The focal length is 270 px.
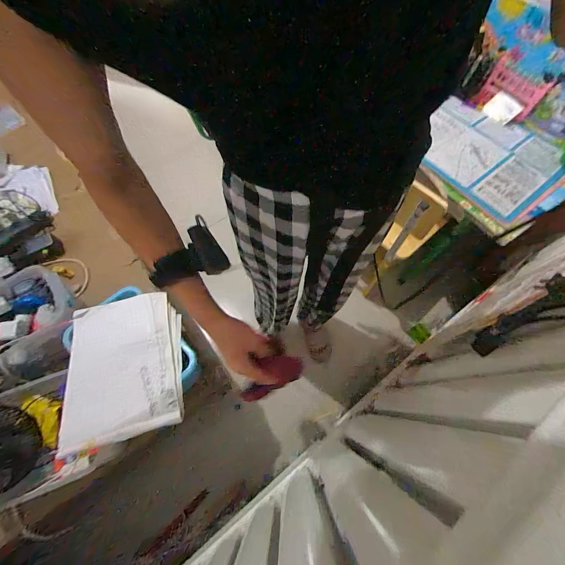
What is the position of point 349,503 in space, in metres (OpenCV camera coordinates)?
(0.139, 0.457, 0.557)

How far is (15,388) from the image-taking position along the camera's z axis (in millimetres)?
601

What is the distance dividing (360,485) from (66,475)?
0.61 m

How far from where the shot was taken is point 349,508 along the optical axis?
551mm

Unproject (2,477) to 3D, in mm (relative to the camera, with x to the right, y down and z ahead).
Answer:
(-552, 385, 531)

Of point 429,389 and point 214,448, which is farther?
point 214,448

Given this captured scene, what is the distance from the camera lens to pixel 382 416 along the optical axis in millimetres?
640

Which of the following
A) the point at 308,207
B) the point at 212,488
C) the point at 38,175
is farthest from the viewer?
the point at 38,175

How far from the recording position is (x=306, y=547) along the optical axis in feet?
1.72

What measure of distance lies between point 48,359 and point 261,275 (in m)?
0.61

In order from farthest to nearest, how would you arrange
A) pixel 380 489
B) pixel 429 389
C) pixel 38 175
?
pixel 38 175 > pixel 429 389 > pixel 380 489

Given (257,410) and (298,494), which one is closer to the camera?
(298,494)

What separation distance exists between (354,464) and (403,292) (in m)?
0.80

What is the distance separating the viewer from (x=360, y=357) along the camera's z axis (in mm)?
1147

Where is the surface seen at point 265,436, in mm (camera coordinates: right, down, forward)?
(-67, 586, 1028)

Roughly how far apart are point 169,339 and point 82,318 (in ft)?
0.69

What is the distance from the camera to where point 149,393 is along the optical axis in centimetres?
53.3

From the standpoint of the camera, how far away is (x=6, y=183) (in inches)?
36.97

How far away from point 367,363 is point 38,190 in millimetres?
1382

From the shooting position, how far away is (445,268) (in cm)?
110.1

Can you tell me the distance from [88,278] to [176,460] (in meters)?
0.62

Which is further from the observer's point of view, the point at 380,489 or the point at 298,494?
the point at 298,494

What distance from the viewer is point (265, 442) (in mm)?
1011
